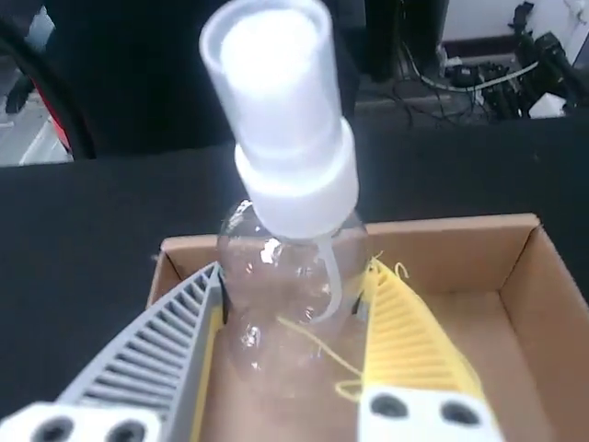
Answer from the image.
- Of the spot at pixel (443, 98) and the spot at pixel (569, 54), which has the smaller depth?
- the spot at pixel (569, 54)
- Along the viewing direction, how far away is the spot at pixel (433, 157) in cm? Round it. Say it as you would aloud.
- twenty-six centimetres
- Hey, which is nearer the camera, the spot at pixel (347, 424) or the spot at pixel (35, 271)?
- the spot at pixel (347, 424)
